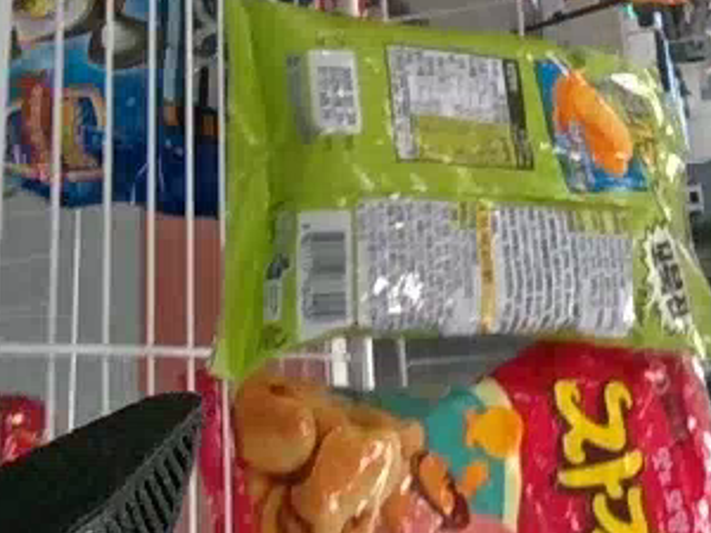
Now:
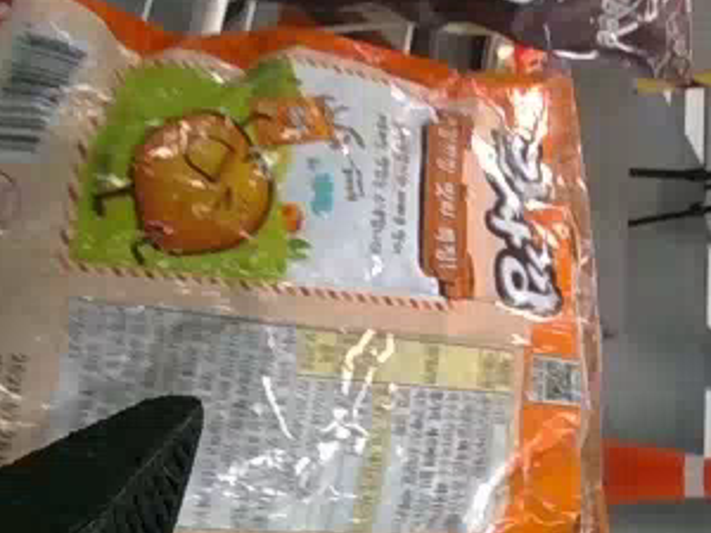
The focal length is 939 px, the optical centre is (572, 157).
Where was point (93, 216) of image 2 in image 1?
out of view
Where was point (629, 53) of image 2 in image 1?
out of view
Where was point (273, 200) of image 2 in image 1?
out of view
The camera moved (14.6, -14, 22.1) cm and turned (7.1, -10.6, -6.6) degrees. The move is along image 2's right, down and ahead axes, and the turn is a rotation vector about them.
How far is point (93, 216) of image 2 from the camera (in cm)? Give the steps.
Match in image 1: out of view, so can't triangulate
Depth ≈ 21.9 cm
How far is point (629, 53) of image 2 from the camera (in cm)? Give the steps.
Match in image 1: out of view, so can't triangulate
Depth ≈ 33.0 cm
